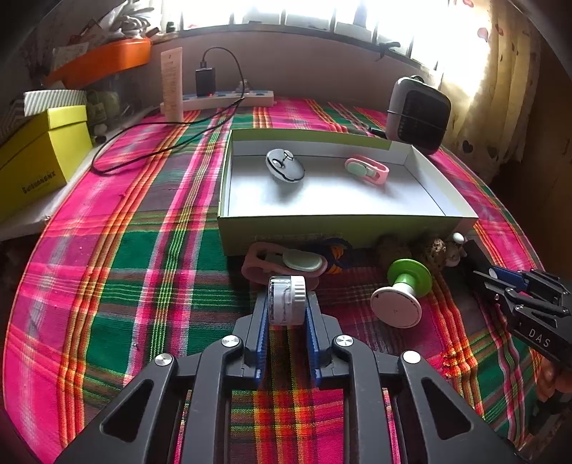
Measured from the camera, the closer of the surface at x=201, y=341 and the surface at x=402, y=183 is the surface at x=201, y=341.
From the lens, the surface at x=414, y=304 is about 0.101m away.
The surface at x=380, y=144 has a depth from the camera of 0.245m.
